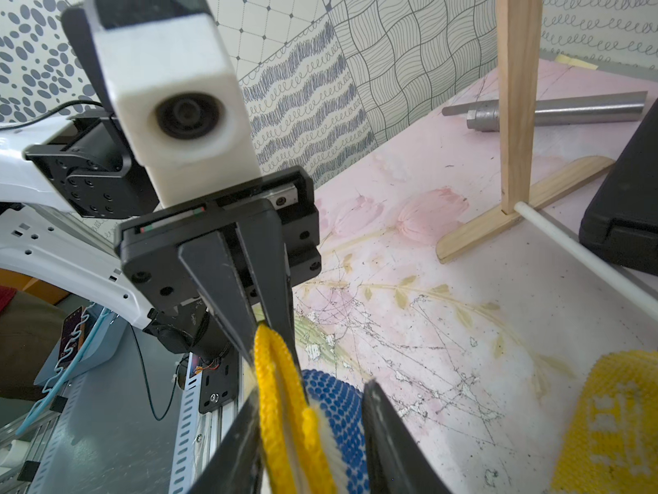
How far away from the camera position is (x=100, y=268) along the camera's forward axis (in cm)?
33.8

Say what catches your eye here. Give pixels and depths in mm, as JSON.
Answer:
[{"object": "white rod", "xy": [603, 274], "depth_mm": 283}]

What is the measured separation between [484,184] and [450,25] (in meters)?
0.350

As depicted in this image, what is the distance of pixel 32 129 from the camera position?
204 mm

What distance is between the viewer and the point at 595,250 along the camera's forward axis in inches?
11.78

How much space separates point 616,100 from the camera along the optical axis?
1.238 ft

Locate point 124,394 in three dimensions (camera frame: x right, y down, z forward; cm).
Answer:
(-40.8, 27.3, 52.8)

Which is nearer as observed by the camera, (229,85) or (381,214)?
(229,85)

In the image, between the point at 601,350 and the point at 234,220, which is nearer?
the point at 234,220

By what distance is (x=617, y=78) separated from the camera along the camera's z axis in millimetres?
432

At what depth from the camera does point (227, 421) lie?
1.303ft

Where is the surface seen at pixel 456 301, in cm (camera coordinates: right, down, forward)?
(15.6, 6.2, 35.4)

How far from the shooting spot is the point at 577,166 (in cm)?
36.7

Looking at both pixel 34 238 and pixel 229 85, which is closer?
pixel 229 85

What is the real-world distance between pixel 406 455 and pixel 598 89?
59.2 centimetres

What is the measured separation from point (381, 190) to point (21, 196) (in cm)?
48.6

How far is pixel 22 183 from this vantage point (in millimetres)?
200

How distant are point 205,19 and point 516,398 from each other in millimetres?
351
